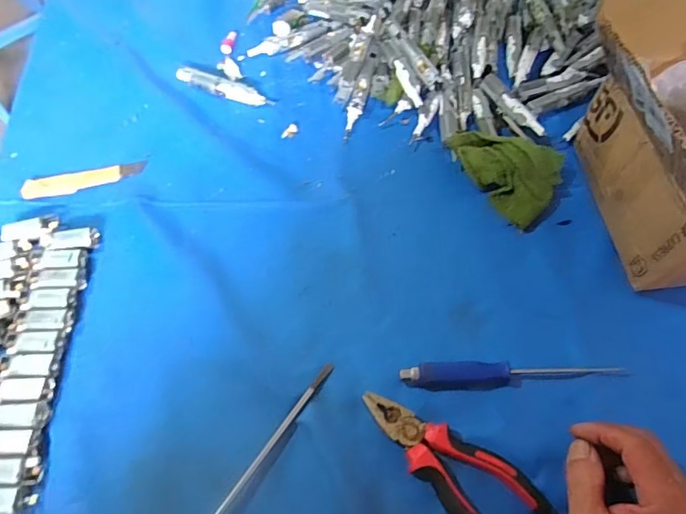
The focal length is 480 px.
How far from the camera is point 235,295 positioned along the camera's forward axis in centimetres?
44.6

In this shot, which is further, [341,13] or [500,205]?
[341,13]

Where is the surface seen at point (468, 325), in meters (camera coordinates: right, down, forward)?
(0.114, 0.062, 0.424)

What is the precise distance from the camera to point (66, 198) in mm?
514

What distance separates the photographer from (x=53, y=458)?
381 millimetres

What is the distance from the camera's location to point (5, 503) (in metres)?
0.355

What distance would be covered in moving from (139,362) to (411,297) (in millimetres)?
241

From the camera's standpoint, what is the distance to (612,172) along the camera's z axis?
1.456 ft

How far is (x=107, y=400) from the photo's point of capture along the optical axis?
1.328ft

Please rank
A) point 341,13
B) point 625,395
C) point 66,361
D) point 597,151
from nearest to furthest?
point 625,395 → point 66,361 → point 597,151 → point 341,13

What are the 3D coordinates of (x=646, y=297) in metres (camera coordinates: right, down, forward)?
(0.278, 0.037, 0.419)

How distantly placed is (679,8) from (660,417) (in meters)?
0.418

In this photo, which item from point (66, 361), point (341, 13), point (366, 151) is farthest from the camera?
point (341, 13)

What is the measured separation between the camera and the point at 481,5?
0.629 m

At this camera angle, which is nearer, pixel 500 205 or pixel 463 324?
pixel 463 324

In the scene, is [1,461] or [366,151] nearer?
[1,461]

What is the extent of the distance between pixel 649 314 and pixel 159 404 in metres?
0.430

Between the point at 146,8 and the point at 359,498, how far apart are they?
643 mm

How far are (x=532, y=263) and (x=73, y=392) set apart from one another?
41.5cm

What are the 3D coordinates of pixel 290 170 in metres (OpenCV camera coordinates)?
(-0.054, -0.091, 0.525)

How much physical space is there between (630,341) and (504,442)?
148mm

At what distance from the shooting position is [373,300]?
1.454ft

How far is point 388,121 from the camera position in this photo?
0.551 meters
